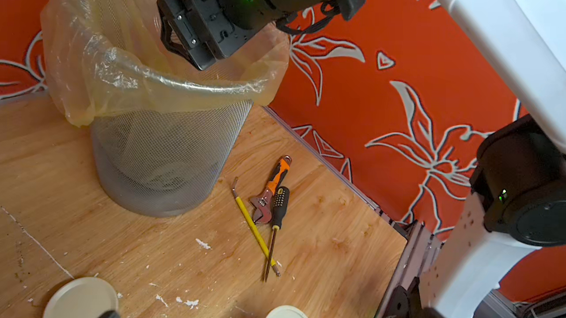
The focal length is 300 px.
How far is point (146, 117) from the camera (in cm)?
35.1
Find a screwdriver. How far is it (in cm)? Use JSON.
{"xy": [280, 200], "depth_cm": 60.4}
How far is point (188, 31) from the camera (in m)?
0.278
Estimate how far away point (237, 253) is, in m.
0.518
